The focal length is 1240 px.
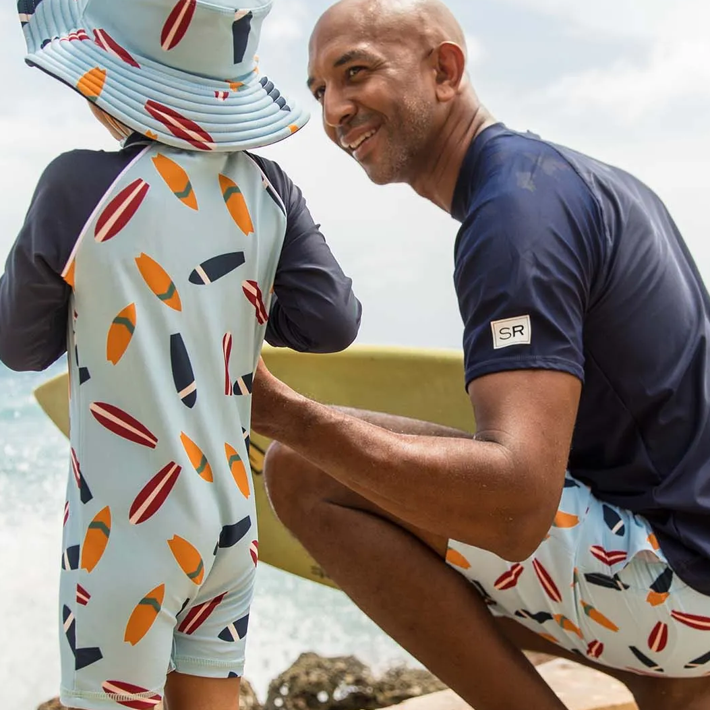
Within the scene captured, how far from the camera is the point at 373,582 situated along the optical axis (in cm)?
214

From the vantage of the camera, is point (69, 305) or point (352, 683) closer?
point (69, 305)

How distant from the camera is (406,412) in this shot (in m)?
3.00

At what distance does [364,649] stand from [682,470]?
4514mm

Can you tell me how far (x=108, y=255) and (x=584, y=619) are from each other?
110 cm

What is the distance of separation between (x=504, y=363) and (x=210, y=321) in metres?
0.52

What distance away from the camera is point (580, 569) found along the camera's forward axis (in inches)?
80.5

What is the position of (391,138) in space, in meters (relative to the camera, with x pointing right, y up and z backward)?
(0.07, 0.39, -2.24)

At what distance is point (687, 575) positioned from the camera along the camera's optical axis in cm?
202

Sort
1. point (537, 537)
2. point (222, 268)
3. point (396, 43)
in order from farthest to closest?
1. point (396, 43)
2. point (537, 537)
3. point (222, 268)

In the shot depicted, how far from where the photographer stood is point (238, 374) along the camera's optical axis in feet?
5.06

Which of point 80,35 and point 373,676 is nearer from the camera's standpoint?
point 80,35

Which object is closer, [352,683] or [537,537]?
[537,537]

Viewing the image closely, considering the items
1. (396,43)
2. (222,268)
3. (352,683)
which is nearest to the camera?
(222,268)

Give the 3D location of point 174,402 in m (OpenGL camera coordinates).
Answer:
(-0.21, -0.06, -1.44)

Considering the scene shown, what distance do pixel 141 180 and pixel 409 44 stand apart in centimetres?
92

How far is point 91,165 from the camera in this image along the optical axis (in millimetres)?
1462

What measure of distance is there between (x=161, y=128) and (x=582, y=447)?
3.29 ft

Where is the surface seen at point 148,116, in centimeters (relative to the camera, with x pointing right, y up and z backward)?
(-24, 28, -146)

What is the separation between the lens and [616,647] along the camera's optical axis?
83.1 inches

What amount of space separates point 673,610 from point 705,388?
37 centimetres

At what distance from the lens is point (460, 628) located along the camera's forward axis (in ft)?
6.93

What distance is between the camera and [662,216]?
219cm
